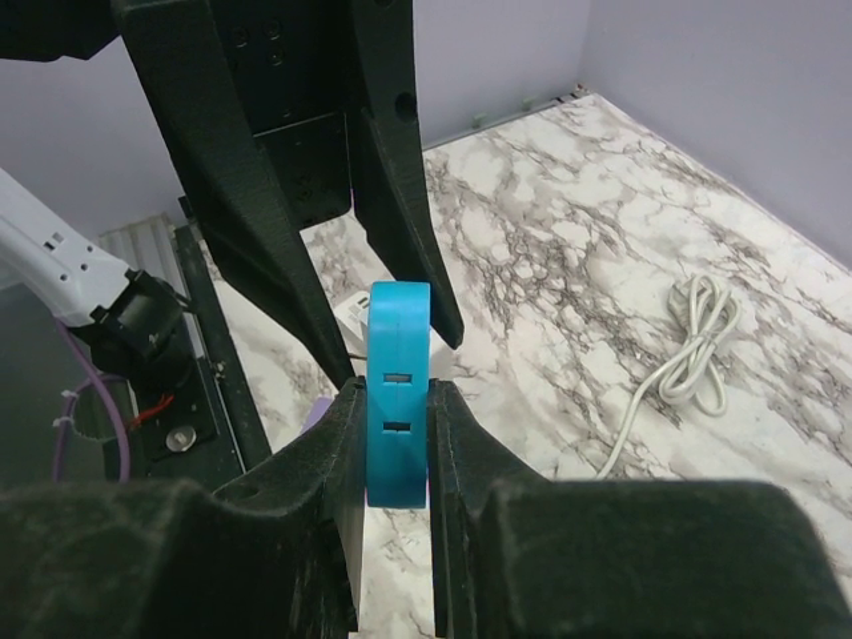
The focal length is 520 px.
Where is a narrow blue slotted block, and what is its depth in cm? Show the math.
Position in the image: (397, 322)
Edge pixels: (395, 506), (399, 282)
Size in pixels = sqrt((399 - 395)^2 + (506 - 282)^2) = 224 px
True size ≈ 5.9 cm
Depth = focal length * true size / size in pixels = 520 * 5.9 / 224 = 13.7 cm
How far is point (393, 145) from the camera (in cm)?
16.6
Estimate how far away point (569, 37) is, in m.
0.877
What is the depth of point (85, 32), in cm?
21.1
